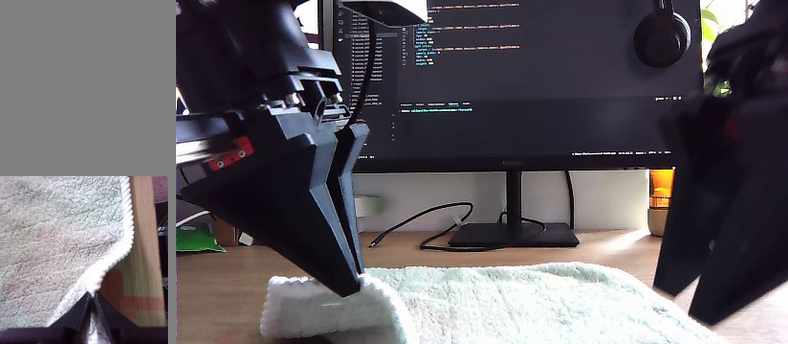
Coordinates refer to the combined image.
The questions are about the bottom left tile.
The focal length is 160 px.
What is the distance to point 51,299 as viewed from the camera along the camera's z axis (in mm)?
183

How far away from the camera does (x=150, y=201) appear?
17.1 centimetres

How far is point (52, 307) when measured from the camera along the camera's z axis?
18.2 centimetres

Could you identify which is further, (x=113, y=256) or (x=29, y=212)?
(x=29, y=212)

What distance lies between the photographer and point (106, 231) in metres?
0.173

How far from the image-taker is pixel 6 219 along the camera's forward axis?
0.659ft

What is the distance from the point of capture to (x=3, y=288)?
0.648ft

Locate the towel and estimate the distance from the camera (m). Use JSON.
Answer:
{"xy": [36, 239], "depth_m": 0.191}

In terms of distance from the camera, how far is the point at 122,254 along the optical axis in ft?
0.522

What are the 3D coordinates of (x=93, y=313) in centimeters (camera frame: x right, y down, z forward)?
(0.8, 4.2, 12.6)

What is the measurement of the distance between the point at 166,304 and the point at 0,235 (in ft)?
2.343

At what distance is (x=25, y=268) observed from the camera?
192 mm

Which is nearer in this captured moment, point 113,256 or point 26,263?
point 113,256

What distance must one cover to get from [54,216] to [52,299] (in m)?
0.097

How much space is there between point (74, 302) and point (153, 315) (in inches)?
3.38

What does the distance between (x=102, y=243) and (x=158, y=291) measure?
0.257ft

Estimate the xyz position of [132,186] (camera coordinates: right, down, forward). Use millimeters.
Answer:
(54, -81, 176)
